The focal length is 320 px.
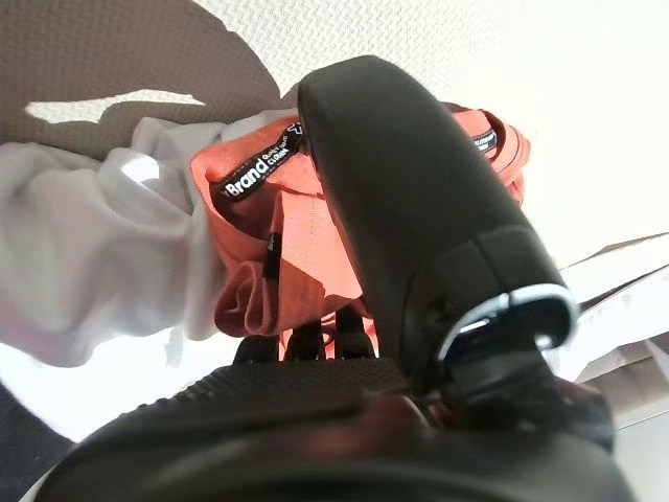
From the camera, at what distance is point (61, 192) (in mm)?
113

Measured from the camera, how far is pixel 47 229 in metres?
0.114

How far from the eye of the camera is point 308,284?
0.112m

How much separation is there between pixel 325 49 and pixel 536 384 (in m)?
0.133

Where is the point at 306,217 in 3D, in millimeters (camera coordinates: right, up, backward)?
(-8, 10, -112)

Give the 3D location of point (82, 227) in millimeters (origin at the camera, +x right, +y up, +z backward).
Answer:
(-88, 7, -114)

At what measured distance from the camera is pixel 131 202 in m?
0.120

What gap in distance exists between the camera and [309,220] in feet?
0.367

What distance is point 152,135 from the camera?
0.132 m

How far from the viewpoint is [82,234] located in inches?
4.53

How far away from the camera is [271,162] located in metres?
0.111
